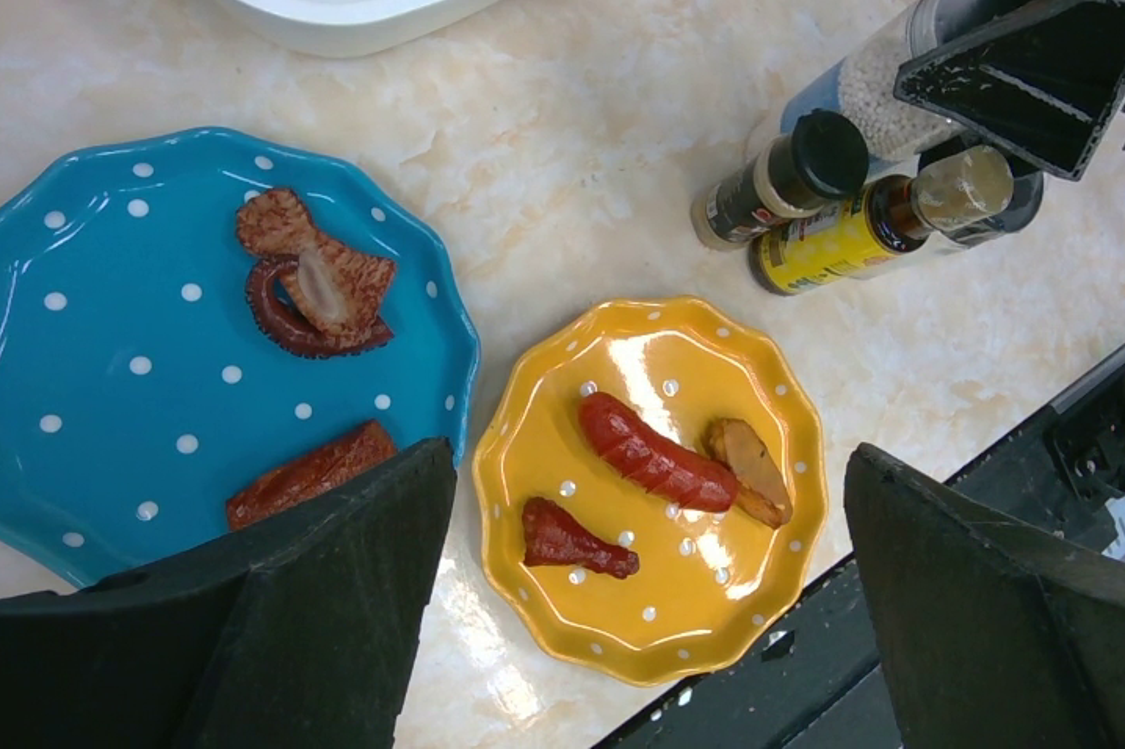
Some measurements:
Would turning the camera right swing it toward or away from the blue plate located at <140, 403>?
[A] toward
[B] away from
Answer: [B]
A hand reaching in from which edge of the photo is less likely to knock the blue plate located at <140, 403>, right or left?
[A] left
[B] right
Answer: [B]
